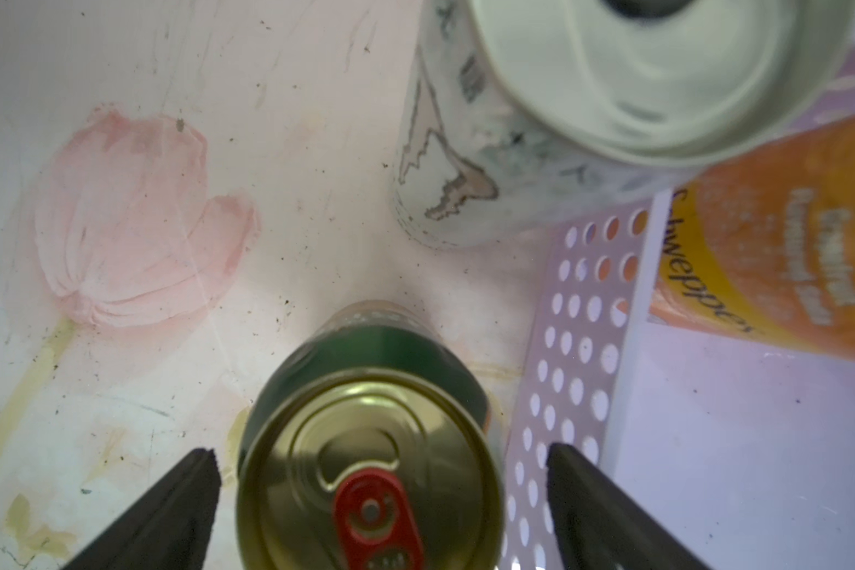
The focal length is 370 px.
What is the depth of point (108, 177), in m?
0.19
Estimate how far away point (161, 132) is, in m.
0.19
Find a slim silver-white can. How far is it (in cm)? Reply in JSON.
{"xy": [613, 63], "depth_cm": 4.9}
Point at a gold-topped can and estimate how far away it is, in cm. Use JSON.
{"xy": [368, 508], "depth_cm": 7.5}
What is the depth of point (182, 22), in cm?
19.5
